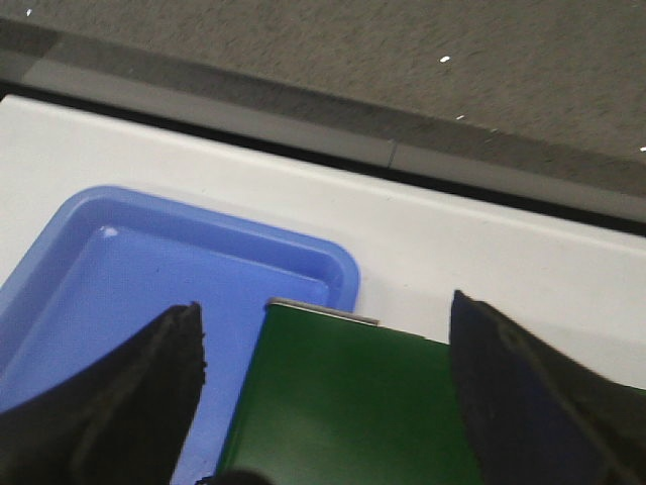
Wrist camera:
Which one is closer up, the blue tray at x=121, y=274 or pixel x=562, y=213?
The blue tray at x=121, y=274.
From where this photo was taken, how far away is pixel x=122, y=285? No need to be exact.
38 cm.
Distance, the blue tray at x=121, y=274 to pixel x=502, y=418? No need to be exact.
36 cm.
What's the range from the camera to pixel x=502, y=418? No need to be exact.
9 cm.
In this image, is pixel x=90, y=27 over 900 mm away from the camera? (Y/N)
N.
